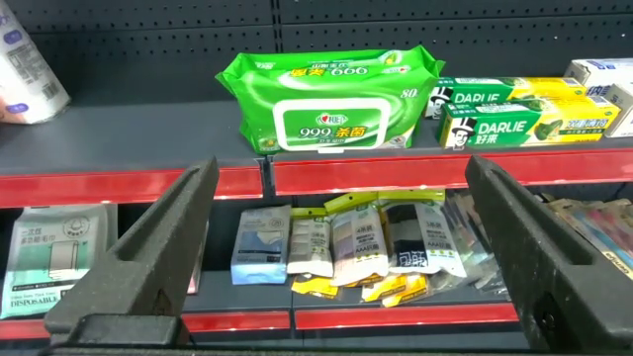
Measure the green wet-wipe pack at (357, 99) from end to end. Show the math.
Physical span ≈ 18.3 cm
Edge pixels: (240, 104), (428, 97)
Span in the image = sqrt((428 - 240)^2 + (104 - 97)^2) = 188 px
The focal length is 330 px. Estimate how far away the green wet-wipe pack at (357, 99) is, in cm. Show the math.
Distance = focal length * physical span / span in the image = 330 * 18.3 / 188 = 32.1 cm
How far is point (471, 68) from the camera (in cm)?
54.6
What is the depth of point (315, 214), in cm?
80.6
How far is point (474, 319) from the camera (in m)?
0.725
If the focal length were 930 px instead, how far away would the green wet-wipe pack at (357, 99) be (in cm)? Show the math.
Distance = focal length * physical span / span in the image = 930 * 18.3 / 188 = 90.5 cm
